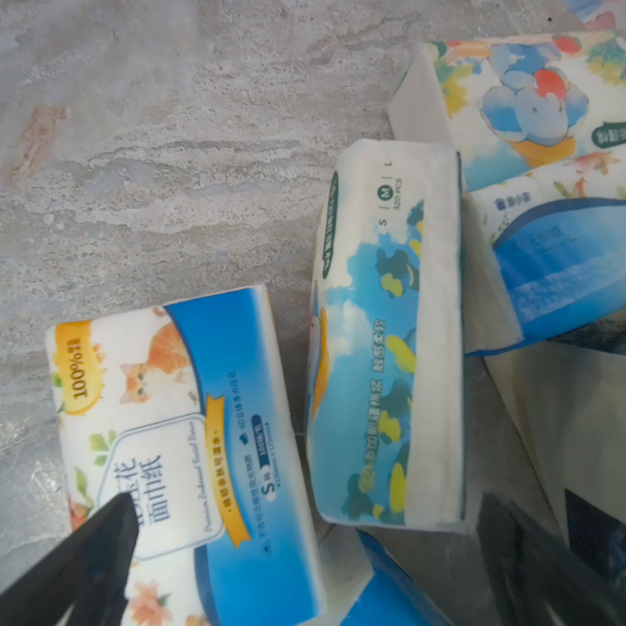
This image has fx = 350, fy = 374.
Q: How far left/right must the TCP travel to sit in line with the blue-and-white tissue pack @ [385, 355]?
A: 26 millimeters right
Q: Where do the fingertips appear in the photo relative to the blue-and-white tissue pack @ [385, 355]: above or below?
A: below
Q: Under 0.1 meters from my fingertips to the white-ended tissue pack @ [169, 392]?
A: yes
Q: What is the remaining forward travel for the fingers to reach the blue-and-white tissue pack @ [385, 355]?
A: 53 millimeters
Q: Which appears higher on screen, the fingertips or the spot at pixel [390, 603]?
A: the fingertips
